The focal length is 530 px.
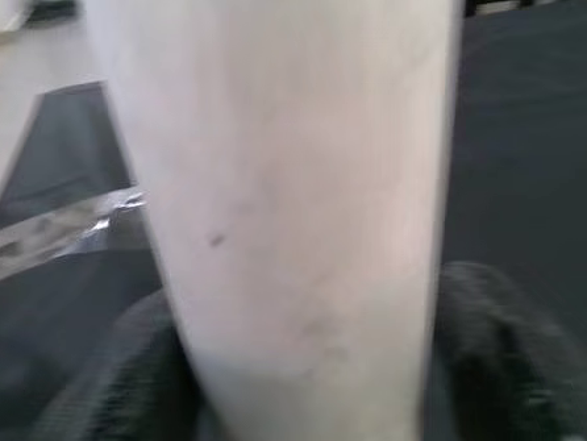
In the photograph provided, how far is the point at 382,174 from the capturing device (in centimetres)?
5.4

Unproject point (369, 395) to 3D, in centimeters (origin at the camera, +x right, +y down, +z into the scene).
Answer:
(1.0, 2.2, 6.8)

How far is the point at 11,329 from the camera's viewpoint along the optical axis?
278 millimetres

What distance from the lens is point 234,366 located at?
0.215 feet

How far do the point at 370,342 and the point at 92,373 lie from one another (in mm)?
35

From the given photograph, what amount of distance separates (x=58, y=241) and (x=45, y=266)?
0.026 meters

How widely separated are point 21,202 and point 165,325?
36.5cm

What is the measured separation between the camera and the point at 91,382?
0.064 meters

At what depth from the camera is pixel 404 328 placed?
6.5cm

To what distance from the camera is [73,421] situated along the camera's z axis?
6.0 cm

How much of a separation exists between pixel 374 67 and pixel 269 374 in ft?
0.122

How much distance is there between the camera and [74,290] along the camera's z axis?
30.2 centimetres

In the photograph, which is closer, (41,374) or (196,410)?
(196,410)

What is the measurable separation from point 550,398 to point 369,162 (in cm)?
3.5

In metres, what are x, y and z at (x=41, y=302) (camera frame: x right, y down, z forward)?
(-0.143, 0.046, 0.295)

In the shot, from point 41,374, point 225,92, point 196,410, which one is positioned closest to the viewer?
point 225,92

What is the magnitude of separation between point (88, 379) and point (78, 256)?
0.928 feet

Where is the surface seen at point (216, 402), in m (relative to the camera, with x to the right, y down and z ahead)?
(-0.011, 0.025, 0.073)

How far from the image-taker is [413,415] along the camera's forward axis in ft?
0.258

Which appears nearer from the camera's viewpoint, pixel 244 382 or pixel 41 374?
pixel 244 382

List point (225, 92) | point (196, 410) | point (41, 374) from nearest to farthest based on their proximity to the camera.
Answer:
point (225, 92) → point (196, 410) → point (41, 374)

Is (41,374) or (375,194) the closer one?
(375,194)

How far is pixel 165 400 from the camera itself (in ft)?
0.215
